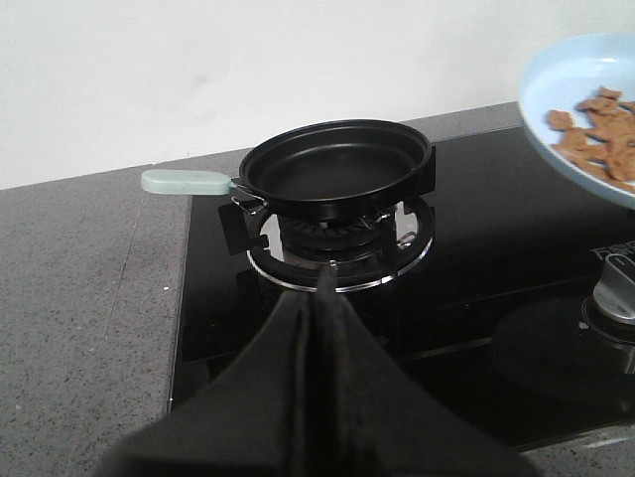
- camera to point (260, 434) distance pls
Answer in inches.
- About 2.4 in
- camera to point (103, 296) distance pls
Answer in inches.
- About 17.1 in
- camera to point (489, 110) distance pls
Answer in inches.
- About 28.1 in
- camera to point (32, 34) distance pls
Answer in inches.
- About 22.6 in
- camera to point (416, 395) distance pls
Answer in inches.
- About 2.9 in
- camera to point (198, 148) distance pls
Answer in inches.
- About 26.9 in
